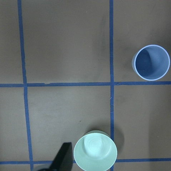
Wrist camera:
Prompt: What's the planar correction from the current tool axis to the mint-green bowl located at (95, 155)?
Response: 6cm to the left, 19cm down

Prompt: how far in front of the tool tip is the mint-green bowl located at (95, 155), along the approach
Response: 32cm

